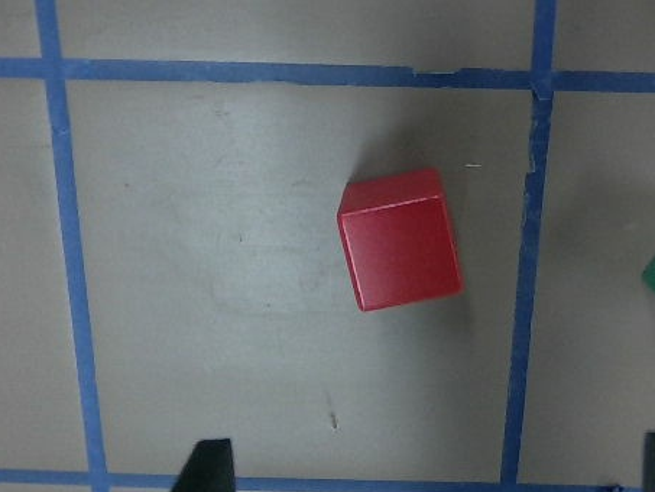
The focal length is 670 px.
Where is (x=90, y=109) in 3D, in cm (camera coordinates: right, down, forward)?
(-11.6, -6.8, 33.8)

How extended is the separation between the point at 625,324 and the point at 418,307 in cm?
11.2

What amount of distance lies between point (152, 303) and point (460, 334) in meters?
0.167

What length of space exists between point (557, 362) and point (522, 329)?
0.093 feet

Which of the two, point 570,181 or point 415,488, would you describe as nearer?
point 570,181

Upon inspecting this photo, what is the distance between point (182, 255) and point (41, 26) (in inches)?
5.10

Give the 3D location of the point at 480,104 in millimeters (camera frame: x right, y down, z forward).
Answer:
(75, -69, 320)

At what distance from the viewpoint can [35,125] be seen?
343 mm

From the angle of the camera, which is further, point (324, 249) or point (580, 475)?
point (580, 475)

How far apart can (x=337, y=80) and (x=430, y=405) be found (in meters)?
0.188

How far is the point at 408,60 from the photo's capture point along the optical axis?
1.035 feet

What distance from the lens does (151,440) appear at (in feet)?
1.323

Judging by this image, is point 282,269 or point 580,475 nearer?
point 282,269

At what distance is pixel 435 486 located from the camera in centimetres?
39.9

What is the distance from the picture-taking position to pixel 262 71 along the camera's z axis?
1.062ft

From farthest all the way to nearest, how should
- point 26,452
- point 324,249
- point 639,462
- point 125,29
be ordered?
point 26,452, point 639,462, point 324,249, point 125,29

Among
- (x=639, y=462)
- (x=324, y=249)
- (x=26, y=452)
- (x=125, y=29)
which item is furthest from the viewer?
(x=26, y=452)

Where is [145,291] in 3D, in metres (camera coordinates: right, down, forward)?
(-0.097, 0.024, 0.370)

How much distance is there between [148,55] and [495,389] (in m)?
0.253

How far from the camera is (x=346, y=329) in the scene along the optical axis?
1.210 ft

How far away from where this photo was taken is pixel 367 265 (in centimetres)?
30.0

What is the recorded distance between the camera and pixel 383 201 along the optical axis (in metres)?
0.297

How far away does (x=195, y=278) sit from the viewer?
36.5 cm
